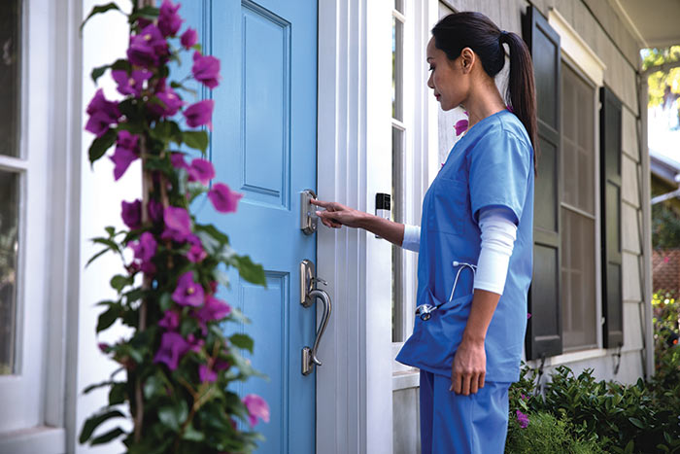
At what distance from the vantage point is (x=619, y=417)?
3225mm

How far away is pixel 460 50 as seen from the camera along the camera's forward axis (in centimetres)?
186

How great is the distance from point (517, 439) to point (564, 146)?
98.8 inches

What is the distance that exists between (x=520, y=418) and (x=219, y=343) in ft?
6.32

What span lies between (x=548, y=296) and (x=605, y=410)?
0.70 meters

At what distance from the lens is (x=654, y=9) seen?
5527mm

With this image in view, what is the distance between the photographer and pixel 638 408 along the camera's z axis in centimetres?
325

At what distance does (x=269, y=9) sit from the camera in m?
1.99

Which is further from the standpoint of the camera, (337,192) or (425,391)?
(337,192)

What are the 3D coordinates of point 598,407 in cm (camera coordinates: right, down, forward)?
(117, 82, 324)

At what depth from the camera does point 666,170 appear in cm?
1557

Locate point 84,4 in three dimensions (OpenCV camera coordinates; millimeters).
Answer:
(-466, -405, 1306)

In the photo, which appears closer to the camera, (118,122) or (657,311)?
(118,122)

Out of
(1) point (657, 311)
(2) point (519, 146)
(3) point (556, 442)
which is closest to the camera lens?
(2) point (519, 146)

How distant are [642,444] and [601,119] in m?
2.59

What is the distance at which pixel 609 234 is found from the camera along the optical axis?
5.05 meters

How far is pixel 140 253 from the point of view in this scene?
101 cm

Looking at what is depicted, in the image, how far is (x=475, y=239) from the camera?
1.75 m

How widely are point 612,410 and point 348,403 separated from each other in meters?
1.66

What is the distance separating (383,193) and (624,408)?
1839 millimetres

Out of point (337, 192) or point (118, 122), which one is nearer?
point (118, 122)

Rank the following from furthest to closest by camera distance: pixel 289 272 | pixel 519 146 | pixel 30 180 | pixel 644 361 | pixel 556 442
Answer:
pixel 644 361 → pixel 556 442 → pixel 289 272 → pixel 519 146 → pixel 30 180

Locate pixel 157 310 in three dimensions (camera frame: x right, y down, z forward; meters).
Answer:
(-0.26, 0.12, 1.04)
